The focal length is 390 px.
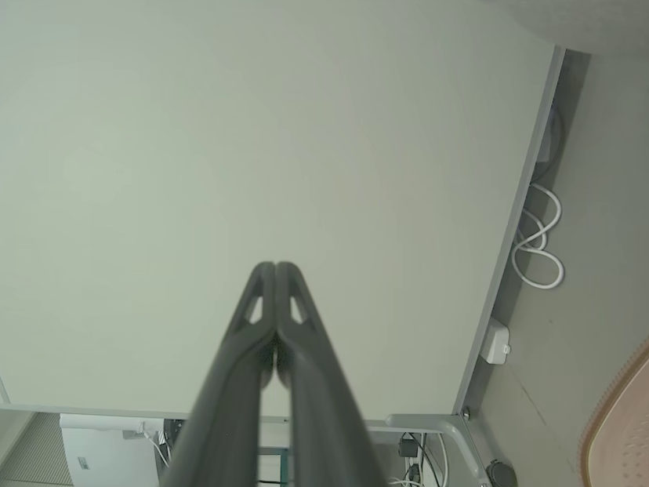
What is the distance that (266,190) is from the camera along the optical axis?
723mm

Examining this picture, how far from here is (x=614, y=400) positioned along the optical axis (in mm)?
441

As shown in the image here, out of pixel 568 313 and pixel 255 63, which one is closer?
pixel 255 63

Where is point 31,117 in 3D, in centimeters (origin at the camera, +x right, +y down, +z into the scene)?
(-51.8, -22.6, 62.1)

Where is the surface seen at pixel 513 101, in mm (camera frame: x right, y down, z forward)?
(320, -243, 695)

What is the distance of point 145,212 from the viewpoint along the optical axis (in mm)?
718

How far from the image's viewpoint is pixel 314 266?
80.0 cm

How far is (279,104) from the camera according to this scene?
0.66 meters

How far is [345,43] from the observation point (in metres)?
0.63

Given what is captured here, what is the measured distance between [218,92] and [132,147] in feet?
0.62

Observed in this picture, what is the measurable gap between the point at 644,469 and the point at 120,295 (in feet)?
2.96

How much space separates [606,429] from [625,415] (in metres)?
0.03

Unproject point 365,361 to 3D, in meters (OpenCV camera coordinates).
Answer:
(0.096, 0.282, 0.926)

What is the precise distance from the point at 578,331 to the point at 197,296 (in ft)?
2.40

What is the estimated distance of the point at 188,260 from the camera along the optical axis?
772 millimetres

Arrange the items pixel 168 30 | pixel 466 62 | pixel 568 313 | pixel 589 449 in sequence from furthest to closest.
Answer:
1. pixel 568 313
2. pixel 466 62
3. pixel 168 30
4. pixel 589 449

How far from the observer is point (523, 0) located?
0.34 m

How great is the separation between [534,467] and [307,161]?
0.78 m

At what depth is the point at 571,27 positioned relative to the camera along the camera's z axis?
32.0cm

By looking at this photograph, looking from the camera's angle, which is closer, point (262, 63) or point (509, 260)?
point (262, 63)

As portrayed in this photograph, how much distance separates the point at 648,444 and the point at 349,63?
65.7 cm

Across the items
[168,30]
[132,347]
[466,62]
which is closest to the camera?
[168,30]

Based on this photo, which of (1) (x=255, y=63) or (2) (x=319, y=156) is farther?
(2) (x=319, y=156)
